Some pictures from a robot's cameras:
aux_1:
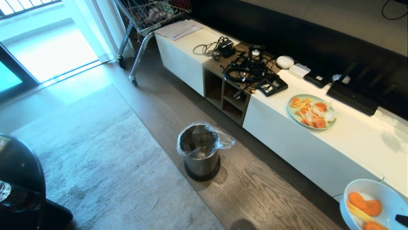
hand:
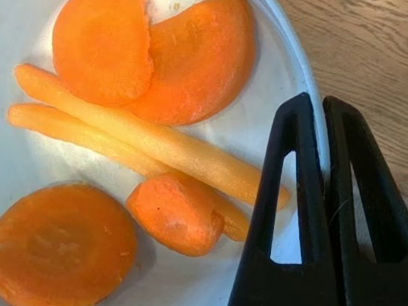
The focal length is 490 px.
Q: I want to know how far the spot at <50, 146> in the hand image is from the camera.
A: Approx. 0.172 metres
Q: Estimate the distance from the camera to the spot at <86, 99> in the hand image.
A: Approx. 0.155 metres
